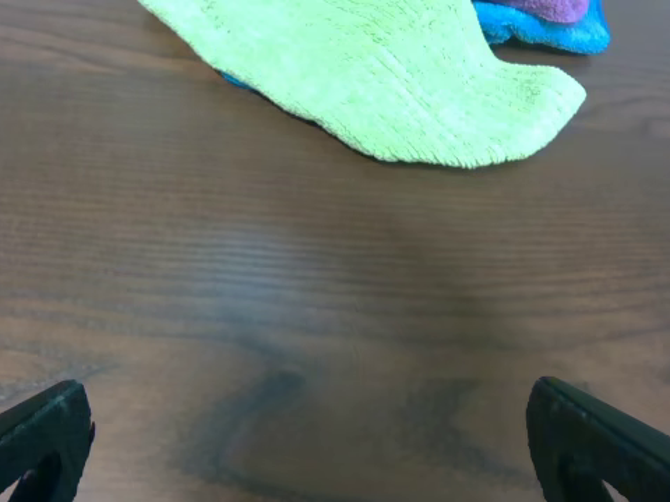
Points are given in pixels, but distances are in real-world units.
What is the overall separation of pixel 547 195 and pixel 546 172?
0.020 m

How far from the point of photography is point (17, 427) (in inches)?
2.70

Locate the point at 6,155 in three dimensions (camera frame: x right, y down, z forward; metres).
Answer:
(-0.170, -0.050, 0.221)

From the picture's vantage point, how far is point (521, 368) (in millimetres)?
221

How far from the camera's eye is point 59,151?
0.229 metres

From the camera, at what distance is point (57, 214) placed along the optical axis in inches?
8.27

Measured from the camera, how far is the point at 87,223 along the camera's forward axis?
0.211 metres

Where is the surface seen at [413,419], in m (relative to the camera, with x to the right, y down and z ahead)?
(0.033, 0.072, 0.197)

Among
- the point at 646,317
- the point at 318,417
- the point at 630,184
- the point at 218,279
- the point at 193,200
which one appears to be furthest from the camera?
the point at 630,184

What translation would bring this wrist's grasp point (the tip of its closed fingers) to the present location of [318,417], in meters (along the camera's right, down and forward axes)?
(0.000, 0.035, 0.094)

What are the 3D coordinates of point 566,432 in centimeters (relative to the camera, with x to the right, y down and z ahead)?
(4.2, 3.3, 8.5)

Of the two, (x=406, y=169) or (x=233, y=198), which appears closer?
(x=233, y=198)

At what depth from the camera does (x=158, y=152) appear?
242mm

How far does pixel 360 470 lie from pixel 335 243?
0.107 metres

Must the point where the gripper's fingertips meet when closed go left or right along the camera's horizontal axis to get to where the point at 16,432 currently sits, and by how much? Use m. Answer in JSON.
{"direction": "left", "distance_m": 0.044}

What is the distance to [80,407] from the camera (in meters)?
0.088

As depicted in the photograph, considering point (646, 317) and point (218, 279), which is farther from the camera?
point (646, 317)

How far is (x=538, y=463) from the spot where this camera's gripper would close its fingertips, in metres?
0.049

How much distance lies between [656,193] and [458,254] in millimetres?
161

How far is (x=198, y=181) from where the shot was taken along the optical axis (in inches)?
9.36

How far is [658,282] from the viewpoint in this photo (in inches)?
10.59

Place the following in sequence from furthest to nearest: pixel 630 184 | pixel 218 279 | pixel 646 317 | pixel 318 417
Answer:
pixel 630 184 → pixel 646 317 → pixel 218 279 → pixel 318 417

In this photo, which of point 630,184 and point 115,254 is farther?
point 630,184

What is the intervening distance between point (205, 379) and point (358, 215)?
11.7 centimetres

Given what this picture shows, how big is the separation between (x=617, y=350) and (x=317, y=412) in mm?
158

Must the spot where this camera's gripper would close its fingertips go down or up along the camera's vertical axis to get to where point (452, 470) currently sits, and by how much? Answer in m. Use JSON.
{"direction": "down", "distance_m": 0.056}

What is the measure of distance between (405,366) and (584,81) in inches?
11.40
